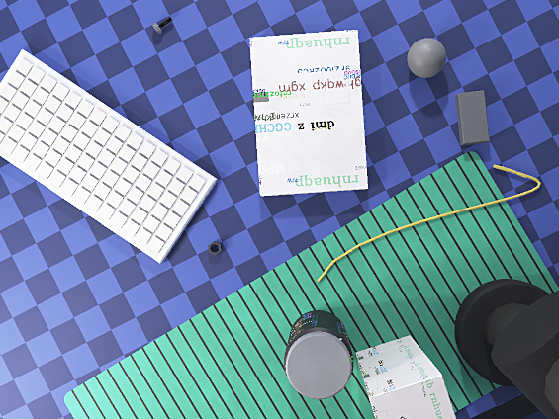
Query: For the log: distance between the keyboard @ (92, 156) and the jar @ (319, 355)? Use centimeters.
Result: approximately 38.9 centimetres
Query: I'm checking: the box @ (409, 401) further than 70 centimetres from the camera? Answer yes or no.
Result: no
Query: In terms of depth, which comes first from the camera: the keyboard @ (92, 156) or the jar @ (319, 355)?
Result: the jar
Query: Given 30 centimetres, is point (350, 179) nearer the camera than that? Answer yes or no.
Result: no
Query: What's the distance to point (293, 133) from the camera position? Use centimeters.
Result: approximately 73.3 centimetres
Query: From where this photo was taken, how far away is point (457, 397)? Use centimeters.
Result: approximately 73.0 centimetres
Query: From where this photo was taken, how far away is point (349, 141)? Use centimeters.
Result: approximately 72.8 centimetres
